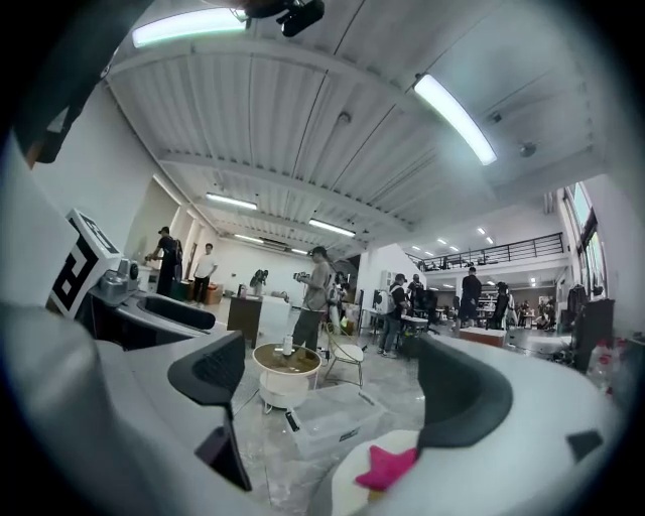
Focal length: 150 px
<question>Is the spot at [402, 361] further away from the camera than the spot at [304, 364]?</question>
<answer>Yes</answer>
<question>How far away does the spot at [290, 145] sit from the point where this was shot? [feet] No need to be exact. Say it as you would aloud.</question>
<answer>Six feet</answer>
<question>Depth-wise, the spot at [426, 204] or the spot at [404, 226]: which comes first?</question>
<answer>The spot at [426, 204]</answer>
